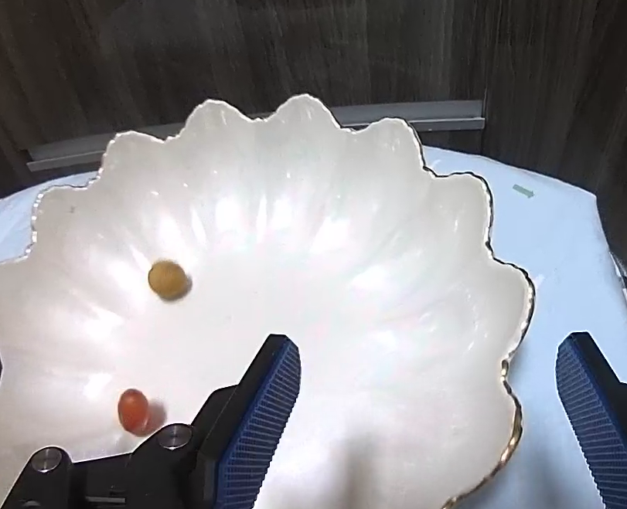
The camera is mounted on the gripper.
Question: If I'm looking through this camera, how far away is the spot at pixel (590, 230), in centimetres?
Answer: Roughly 24.9 centimetres.

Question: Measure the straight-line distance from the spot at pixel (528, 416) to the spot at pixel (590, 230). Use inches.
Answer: Roughly 4.8 inches.

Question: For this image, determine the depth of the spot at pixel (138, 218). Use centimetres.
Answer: Roughly 29.4 centimetres.

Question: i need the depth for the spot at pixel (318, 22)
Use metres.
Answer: Roughly 0.398 metres.

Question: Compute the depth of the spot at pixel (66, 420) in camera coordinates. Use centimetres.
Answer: Roughly 22.7 centimetres.

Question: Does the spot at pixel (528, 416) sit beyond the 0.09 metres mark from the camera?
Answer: Yes.

